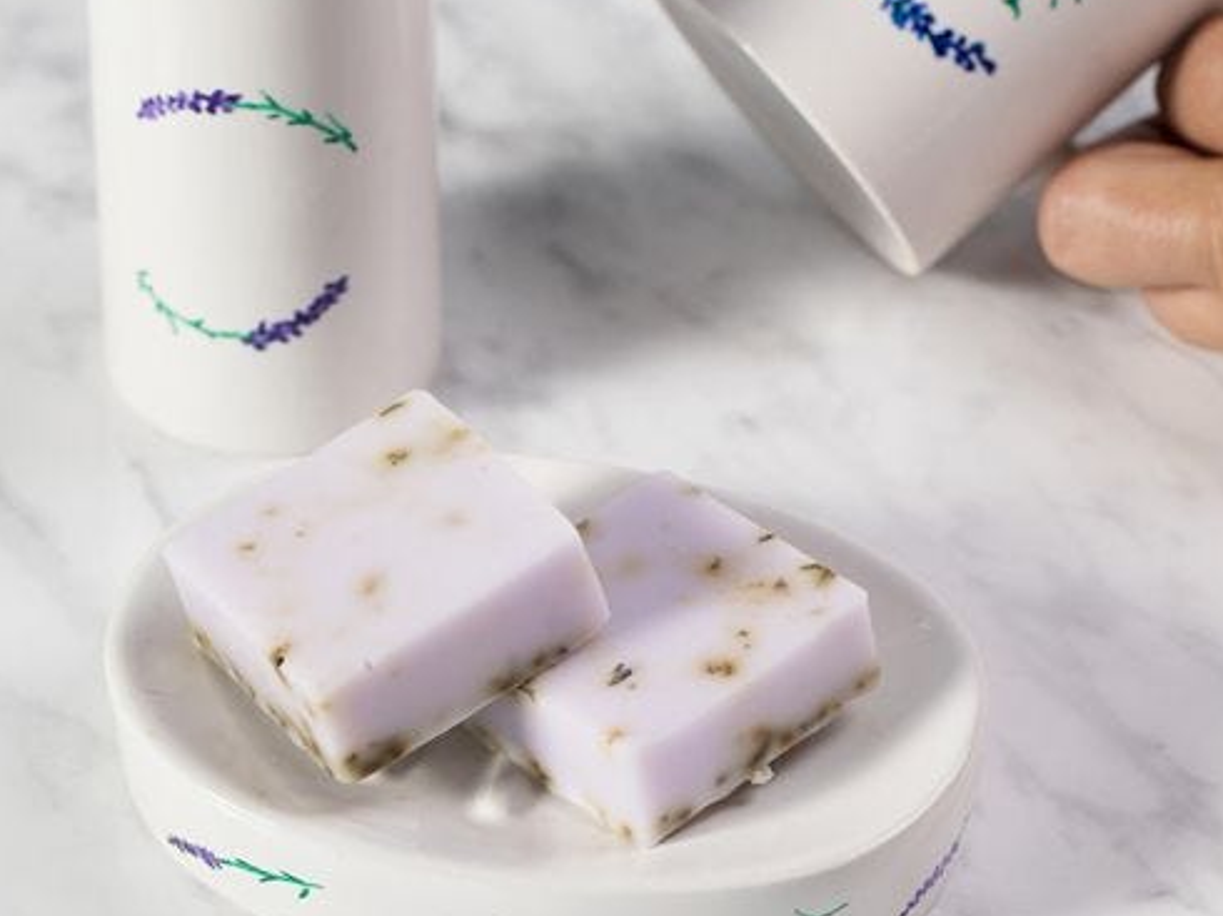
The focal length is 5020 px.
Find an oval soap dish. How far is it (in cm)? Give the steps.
Location: (540, 854)
Opposite edges: (136, 802), (959, 824)
Span in pixels = √((959 - 136)² + (824 - 802)²) = 823 px
Actual span ≈ 12.8 cm
Distance from the camera = focal length · actual span / span in pixels = 5020 · 12.8 / 823 = 78.1 cm
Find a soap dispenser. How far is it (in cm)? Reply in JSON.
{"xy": [265, 21], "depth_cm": 82.5}
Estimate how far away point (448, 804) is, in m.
0.783
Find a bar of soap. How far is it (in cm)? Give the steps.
Location: (385, 585)
Opposite edges: (190, 625), (580, 550)
Span in pixels = √((580 - 190)² + (625 - 550)²) = 397 px
Actual span ≈ 6.1 cm
Distance from the camera = focal length · actual span / span in pixels = 5020 · 6.1 / 397 = 77.1 cm
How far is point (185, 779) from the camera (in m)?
0.777
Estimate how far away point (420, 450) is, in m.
0.794
